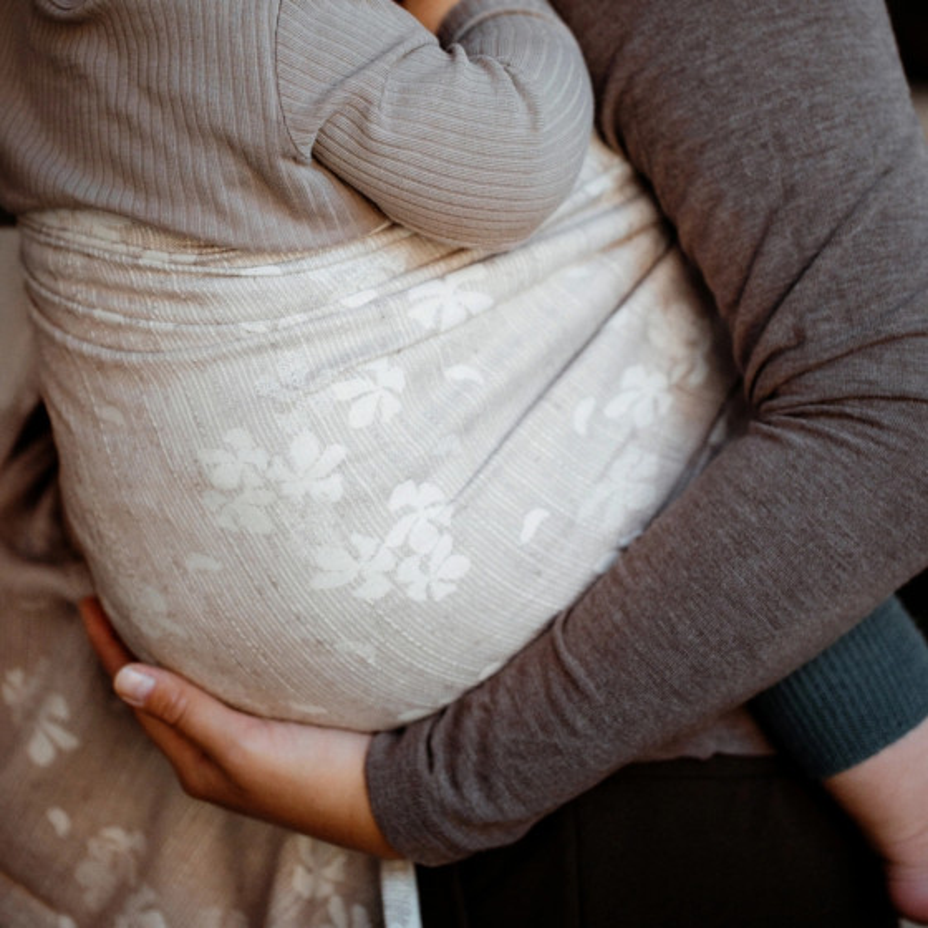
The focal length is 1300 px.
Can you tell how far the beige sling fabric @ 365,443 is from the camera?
52.5 cm
